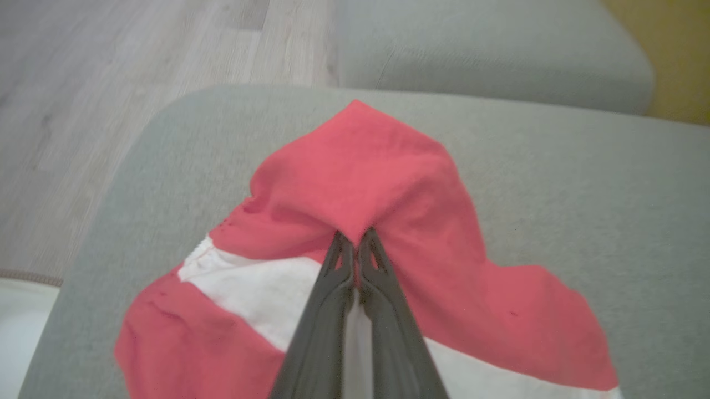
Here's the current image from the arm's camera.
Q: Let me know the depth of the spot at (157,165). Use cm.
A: 21.9 centimeters
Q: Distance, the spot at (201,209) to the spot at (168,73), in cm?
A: 83.5 centimeters
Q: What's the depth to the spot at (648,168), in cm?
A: 25.3 centimeters
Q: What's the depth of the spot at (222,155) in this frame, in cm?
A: 22.2 centimeters
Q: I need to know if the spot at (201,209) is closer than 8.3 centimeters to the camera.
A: nope
